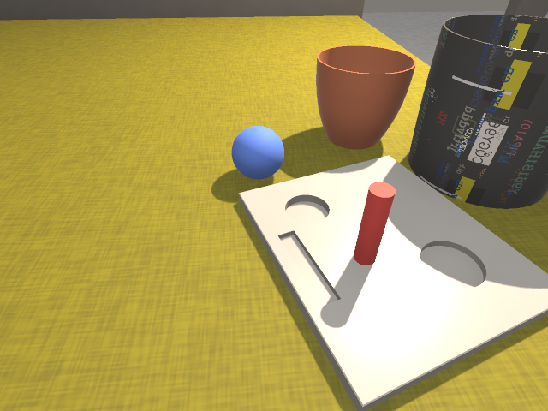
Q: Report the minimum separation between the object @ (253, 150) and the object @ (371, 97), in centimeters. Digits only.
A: 5
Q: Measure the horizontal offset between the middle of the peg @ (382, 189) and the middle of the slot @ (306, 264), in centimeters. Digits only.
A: 3
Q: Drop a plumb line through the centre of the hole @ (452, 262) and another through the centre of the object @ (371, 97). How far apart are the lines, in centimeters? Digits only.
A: 16
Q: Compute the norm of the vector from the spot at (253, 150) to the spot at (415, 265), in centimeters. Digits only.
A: 13
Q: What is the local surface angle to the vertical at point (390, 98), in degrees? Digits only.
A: 5
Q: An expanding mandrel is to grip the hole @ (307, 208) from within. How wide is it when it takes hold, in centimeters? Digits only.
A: 3
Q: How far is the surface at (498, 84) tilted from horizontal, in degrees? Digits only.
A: 89
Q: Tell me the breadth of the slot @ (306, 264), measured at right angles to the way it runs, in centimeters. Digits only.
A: 1
